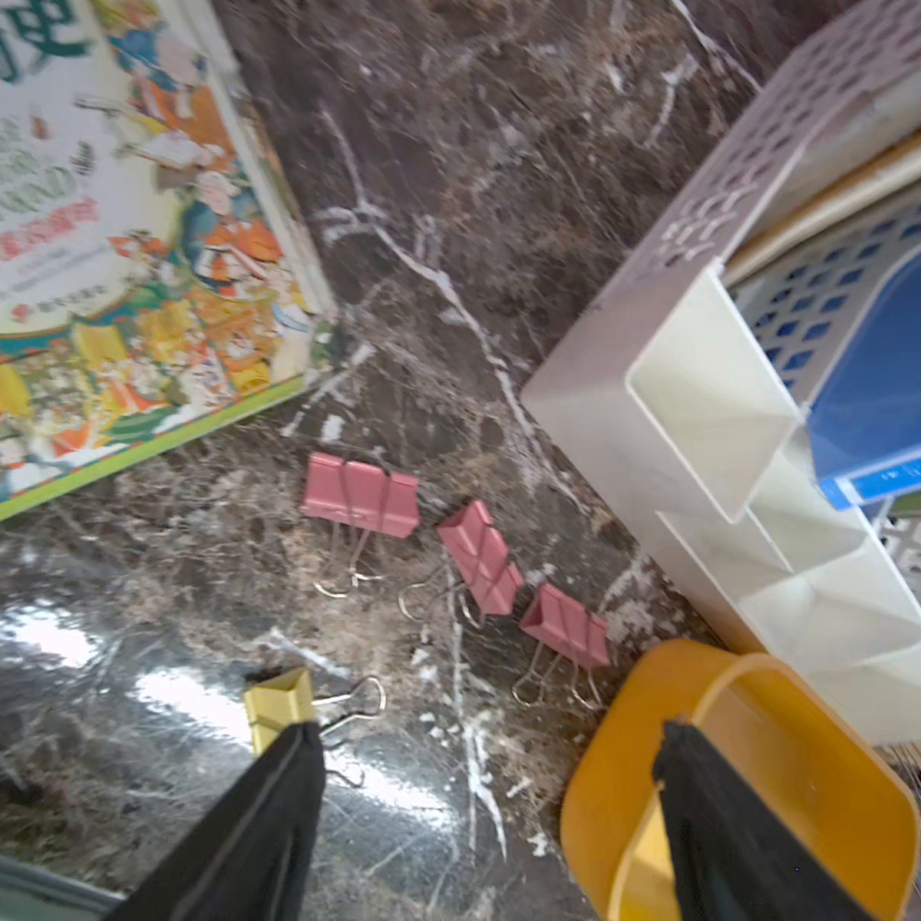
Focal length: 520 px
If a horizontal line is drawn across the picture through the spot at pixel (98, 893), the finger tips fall above it.
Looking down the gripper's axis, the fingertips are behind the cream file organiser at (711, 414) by 19 cm.
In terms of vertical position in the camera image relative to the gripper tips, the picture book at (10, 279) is further up.
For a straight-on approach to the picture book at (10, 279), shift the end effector 17 cm to the left and 6 cm up.
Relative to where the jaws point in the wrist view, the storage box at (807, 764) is 27 cm down.
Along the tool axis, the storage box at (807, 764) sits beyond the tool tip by 18 cm.
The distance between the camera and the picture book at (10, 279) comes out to 19 cm.
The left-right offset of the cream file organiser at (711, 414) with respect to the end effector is 12 cm to the right.
